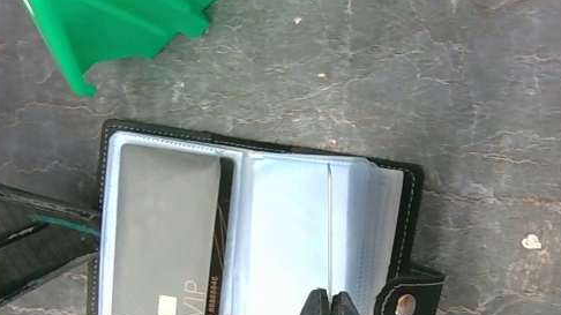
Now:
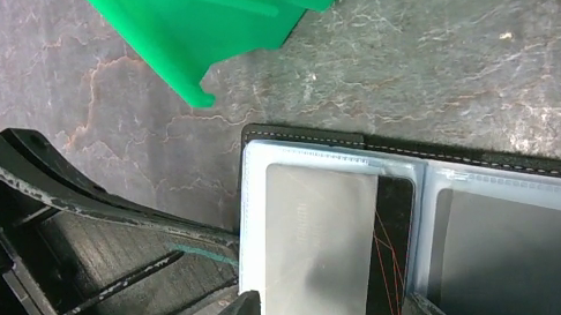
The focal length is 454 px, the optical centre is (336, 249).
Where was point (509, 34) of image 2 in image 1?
[323, 74]
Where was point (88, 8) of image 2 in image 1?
out of view
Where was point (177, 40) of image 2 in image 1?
[80, 39]
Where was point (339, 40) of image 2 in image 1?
[205, 61]
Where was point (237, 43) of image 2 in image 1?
[122, 49]
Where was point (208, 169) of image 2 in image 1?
[68, 153]
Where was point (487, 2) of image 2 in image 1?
[310, 53]
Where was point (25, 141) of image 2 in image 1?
out of view
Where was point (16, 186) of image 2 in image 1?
out of view
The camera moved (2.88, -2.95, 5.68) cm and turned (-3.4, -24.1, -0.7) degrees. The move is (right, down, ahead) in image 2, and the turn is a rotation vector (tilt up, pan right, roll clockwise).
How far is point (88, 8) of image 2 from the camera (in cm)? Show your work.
Match in image 1: out of view, so can't triangulate
Depth ≈ 26.8 cm
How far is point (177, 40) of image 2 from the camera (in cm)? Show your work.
Match in image 1: (80, 39)
Lens distortion: small
With the camera's turn undone = (80, 39) rotated by (3.4, 24.1, 0.7) degrees = (293, 33)
Disparity in x = 293 − 177 = 116 px
Pixels from centre = 293 − 336 = -43 px
Depth = (focal length × move right − pixels from centre × move ahead) ÷ disparity = (454 × 2.88 − (-43) × 5.68) ÷ 116 = (1307.52 − (-244.24)) ÷ 116 = 1551.76 ÷ 116 = 13.4 cm
